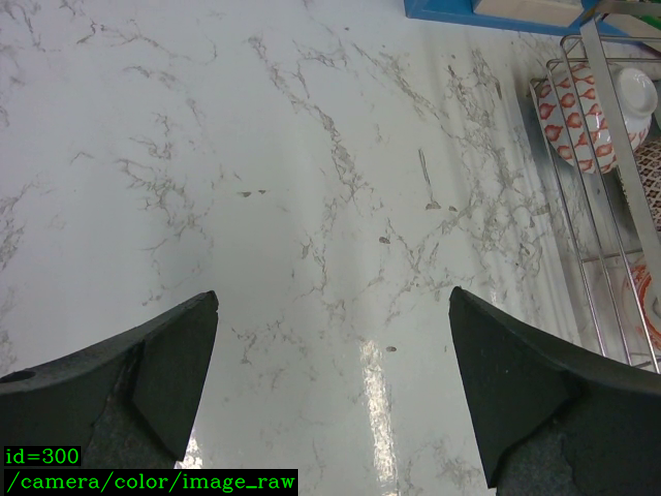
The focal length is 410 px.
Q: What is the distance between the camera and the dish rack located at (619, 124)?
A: Measured from the camera, the dish rack located at (619, 124) is 318 millimetres away.
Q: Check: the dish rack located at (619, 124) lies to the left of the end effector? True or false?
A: false
